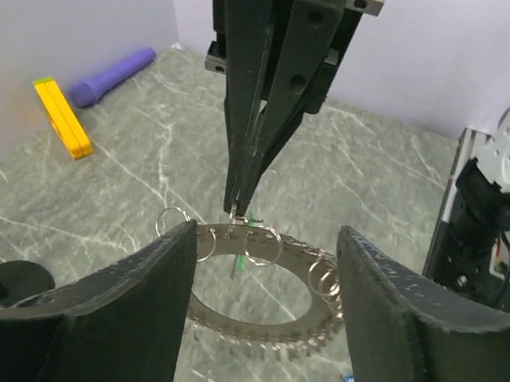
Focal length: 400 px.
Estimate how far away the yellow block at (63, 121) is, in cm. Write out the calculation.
Actual span ≈ 14.7 cm
Endpoints: (39, 79), (84, 156)
Apparent span = √((84 − 39)² + (156 − 79)²) = 89 px
Depth = focal length × actual span ÷ apparent span = 400 × 14.7 ÷ 89 = 66.1 cm
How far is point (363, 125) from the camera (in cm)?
79.4
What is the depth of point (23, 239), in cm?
55.9
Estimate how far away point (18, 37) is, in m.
0.63
